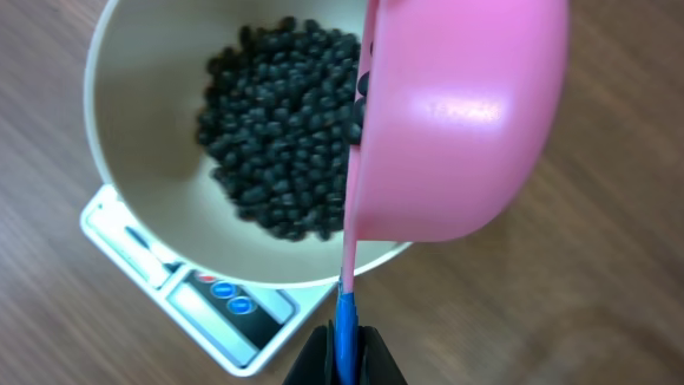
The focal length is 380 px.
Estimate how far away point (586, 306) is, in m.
0.251
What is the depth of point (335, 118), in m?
0.199
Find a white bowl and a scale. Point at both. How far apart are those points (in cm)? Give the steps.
White bowl: at (163, 30), depth ≈ 18.7 cm
Scale: at (241, 319), depth ≈ 23.6 cm
Difference across the image ≈ 15.9 cm
Depth difference = 23.6 - 18.7 = 4.9 cm
Straight-line distance = sqrt(difference across the image^2 + depth difference^2) = sqrt(15.9^2 + 4.9^2) = 16.6 cm
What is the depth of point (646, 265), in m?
0.251
